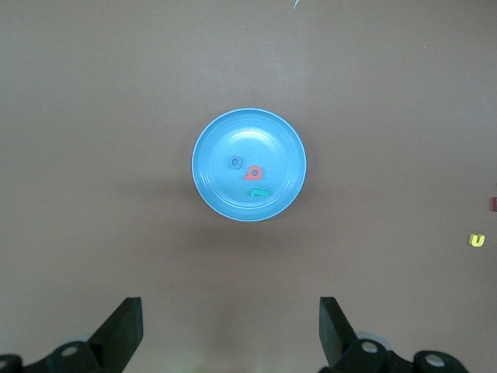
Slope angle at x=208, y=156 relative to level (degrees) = 20
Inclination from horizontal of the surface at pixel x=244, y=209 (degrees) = 34
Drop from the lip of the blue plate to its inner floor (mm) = 20
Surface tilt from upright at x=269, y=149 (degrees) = 87
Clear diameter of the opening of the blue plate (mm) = 186
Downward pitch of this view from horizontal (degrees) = 78
